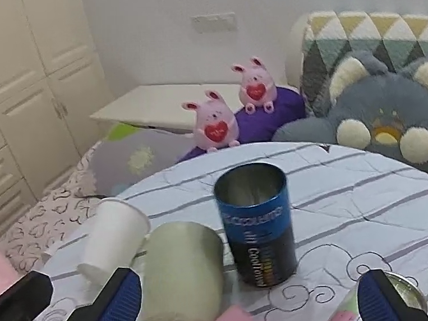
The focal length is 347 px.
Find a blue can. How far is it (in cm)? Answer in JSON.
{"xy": [257, 230], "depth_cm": 29.0}
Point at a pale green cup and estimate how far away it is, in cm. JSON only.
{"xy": [181, 286], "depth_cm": 28.3}
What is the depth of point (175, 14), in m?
1.480
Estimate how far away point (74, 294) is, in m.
0.362
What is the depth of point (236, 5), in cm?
129.8
